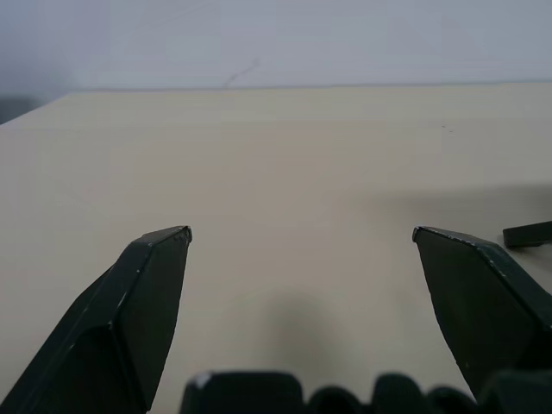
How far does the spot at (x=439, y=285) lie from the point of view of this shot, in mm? 88 mm
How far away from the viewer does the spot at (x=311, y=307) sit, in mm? 150 mm
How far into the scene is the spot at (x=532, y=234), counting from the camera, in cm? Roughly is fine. 17 cm
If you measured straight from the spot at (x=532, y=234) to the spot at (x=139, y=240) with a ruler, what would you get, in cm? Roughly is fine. 18 cm
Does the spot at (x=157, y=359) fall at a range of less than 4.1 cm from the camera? no
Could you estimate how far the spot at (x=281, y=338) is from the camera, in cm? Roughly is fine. 14 cm
